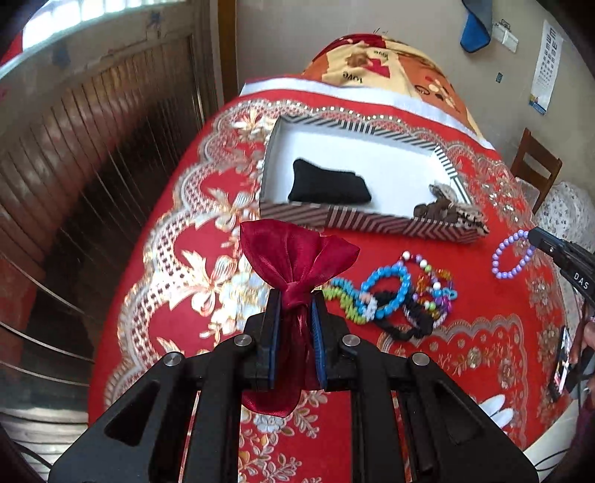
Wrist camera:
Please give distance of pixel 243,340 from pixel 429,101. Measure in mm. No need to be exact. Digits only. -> 642
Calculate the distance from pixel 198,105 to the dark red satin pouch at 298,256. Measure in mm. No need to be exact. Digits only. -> 658
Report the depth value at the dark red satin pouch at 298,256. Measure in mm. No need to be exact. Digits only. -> 121
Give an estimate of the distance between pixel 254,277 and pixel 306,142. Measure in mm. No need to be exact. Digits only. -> 261
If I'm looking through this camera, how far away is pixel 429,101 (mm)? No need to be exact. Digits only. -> 427
